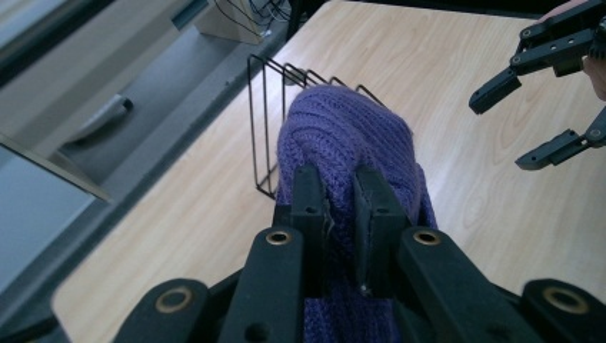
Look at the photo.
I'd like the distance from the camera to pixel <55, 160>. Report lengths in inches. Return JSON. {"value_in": 56.2}
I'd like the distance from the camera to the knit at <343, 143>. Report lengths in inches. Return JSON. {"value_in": 4.4}
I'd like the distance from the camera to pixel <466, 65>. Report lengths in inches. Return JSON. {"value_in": 19.4}
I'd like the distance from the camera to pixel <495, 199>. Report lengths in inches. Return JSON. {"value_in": 14.6}
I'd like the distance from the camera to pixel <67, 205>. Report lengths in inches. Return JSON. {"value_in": 51.8}
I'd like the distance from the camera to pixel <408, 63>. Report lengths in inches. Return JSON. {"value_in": 20.9}
